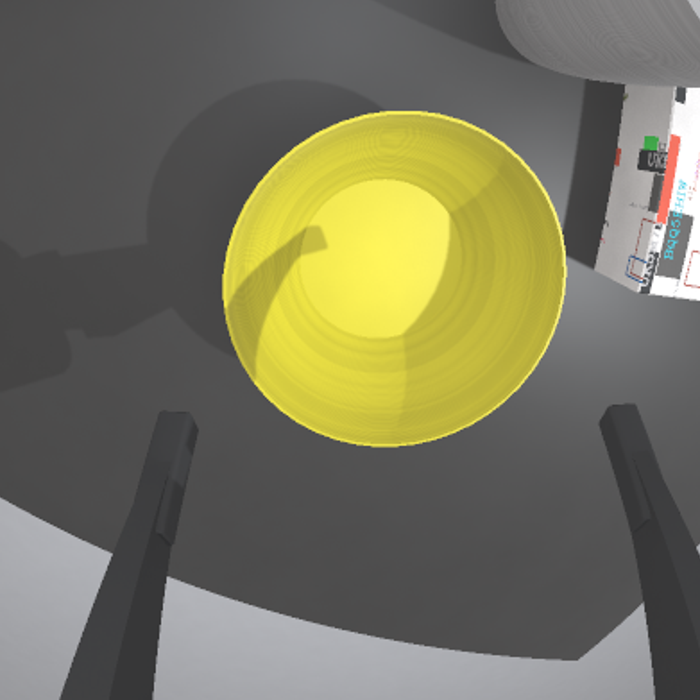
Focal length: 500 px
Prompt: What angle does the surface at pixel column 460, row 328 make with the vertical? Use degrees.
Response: 35 deg

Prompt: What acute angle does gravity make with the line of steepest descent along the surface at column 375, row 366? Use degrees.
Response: 35 deg

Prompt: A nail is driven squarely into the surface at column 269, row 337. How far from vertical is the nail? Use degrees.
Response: 63 deg

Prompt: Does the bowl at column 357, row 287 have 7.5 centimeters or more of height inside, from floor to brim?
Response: no

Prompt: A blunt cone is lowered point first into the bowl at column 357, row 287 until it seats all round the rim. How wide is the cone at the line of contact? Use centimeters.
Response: 12.0 centimeters

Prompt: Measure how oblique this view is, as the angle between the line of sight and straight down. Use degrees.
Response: 25 deg

